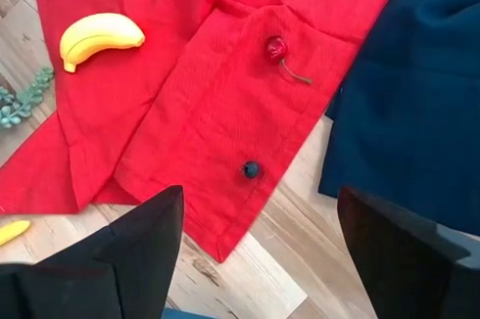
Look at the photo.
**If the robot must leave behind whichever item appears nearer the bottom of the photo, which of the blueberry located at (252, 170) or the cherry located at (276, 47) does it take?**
the cherry

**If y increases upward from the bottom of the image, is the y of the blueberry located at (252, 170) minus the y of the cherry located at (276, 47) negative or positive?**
negative

